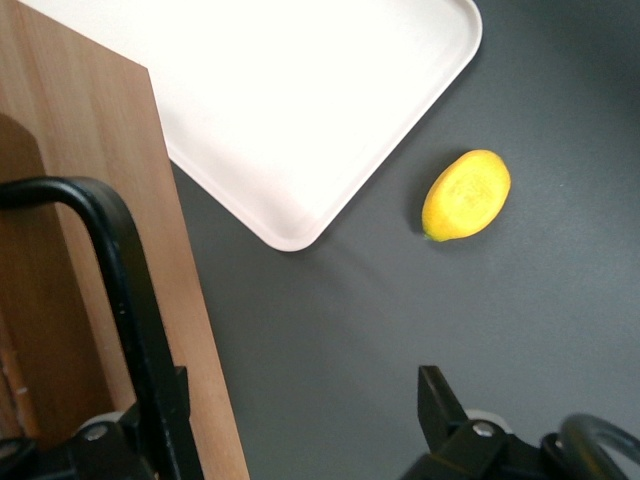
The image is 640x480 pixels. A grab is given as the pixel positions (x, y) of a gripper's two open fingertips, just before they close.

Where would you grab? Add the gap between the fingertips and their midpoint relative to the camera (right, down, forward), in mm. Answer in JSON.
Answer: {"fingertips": [[426, 171], [494, 223]], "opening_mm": 76, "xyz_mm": [119, -37, 337]}

